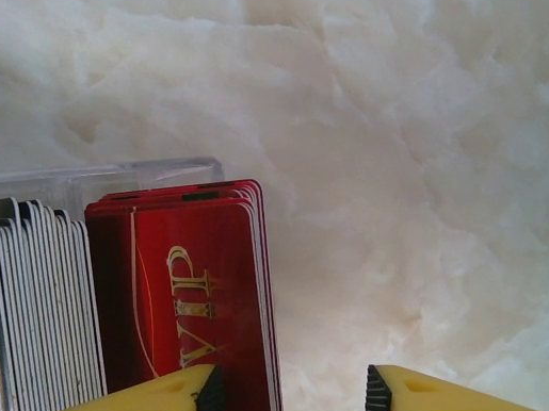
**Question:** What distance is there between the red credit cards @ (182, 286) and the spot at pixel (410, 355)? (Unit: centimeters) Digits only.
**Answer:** 13.2

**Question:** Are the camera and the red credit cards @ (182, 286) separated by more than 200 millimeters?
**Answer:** No

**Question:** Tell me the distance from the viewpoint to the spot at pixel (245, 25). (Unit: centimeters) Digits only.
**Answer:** 16.6

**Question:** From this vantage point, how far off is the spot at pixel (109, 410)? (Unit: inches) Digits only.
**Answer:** 2.8

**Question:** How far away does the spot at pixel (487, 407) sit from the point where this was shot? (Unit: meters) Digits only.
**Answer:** 0.067

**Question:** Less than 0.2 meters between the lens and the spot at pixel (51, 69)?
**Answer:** Yes

